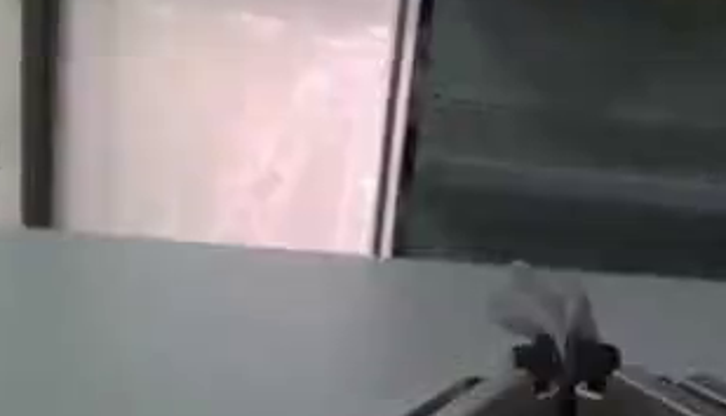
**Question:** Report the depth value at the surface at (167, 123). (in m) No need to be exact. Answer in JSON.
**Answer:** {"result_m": 1.67}

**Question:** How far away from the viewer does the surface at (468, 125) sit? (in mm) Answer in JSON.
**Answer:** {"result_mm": 1253}

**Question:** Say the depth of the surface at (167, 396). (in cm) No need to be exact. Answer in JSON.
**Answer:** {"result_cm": 37}

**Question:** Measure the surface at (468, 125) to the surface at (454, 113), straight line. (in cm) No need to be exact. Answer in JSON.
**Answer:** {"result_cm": 7}

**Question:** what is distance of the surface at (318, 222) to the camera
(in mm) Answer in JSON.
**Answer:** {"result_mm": 1699}

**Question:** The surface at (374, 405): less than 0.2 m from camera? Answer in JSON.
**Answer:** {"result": false}

